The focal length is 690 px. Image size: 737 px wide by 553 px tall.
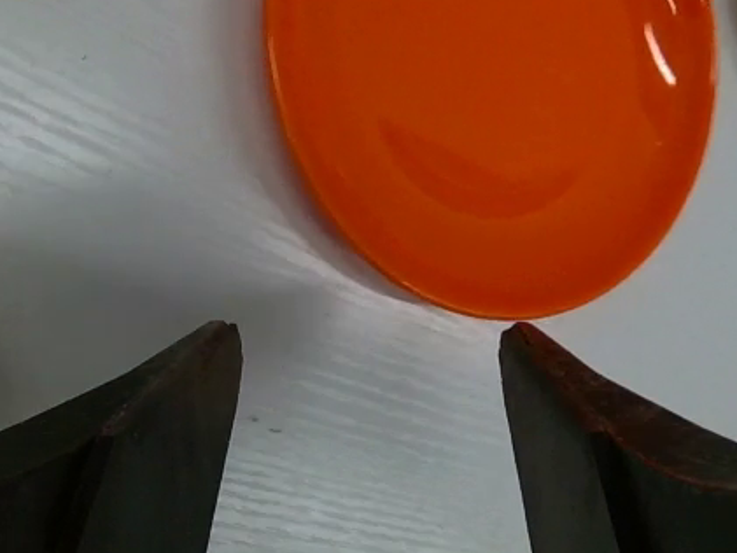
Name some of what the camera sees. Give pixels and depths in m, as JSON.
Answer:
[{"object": "orange-red plate", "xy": [489, 62], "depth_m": 0.196}]

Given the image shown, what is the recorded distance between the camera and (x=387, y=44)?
0.183 m

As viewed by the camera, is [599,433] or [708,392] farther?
[708,392]

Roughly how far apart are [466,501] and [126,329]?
11.3cm

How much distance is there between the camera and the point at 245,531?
18.2cm

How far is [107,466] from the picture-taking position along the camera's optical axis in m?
0.089

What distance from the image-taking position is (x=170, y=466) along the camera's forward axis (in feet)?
0.366

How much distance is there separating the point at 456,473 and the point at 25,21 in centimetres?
16.4

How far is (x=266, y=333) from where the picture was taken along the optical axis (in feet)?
0.590

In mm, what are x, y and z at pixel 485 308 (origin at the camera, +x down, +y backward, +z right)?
(9, -189, 33)

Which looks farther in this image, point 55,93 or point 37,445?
point 55,93

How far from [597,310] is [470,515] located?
0.078m

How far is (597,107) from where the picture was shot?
21.2 cm

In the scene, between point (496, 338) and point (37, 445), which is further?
point (496, 338)

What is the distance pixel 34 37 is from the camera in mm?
153

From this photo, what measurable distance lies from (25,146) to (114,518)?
0.098 metres

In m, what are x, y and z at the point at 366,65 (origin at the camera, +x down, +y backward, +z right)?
(-0.056, -0.181, 0.000)

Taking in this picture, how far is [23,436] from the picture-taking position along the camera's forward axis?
90 mm
